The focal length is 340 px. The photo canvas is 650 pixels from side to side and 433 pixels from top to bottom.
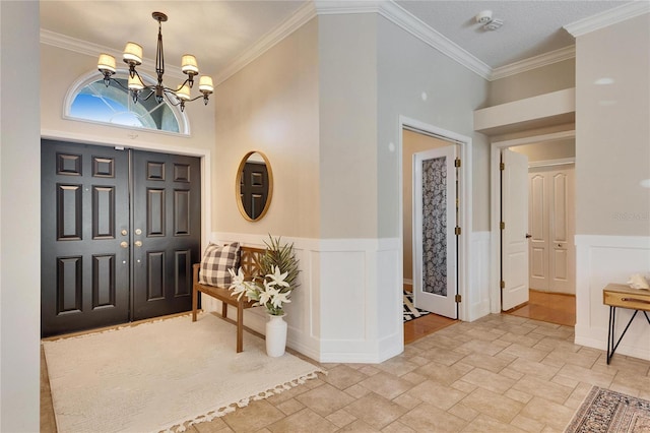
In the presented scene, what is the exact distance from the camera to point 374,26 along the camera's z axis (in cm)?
289

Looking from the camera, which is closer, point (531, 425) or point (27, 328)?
point (27, 328)

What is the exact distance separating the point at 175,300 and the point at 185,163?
1.75 m

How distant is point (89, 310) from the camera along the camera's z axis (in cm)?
373

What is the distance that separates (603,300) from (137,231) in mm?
4727

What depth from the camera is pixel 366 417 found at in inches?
82.7

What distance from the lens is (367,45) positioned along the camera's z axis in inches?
114

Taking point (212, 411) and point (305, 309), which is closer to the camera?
point (212, 411)

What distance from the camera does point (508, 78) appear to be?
4.26 metres

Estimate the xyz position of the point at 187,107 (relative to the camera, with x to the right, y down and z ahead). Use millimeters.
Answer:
(-1740, -1380, 4316)

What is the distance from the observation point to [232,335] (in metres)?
3.53

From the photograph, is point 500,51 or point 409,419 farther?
point 500,51

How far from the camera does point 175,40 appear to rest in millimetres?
3512

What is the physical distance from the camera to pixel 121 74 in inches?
153

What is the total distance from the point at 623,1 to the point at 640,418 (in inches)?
127

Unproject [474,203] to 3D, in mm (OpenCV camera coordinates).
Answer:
(1800, -153, 4102)

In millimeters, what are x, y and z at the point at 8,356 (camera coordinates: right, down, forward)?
(-899, 397, 970)

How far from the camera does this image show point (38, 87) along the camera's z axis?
3.66 ft

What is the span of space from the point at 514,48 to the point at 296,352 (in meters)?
3.91

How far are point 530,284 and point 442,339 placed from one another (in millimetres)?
3354

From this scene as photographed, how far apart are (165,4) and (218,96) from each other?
152 centimetres

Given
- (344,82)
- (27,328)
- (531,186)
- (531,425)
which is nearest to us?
(27,328)

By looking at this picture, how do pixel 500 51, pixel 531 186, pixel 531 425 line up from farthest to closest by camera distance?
pixel 531 186
pixel 500 51
pixel 531 425
